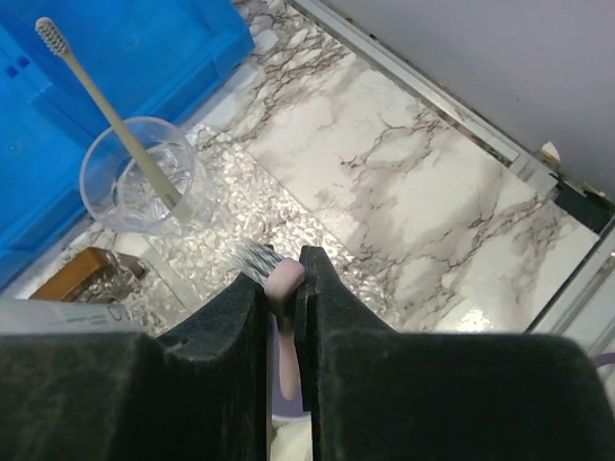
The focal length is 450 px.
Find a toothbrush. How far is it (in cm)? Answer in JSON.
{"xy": [49, 30], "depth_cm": 25.9}
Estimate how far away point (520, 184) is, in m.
0.371
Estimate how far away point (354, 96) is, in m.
0.403
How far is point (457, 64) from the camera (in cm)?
39.8
